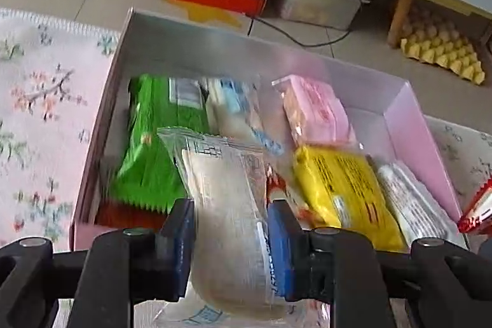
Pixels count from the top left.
To fit around the pink pack, the fingers should spread 41 mm.
The pink pack lies at roughly 319 mm from the camera.
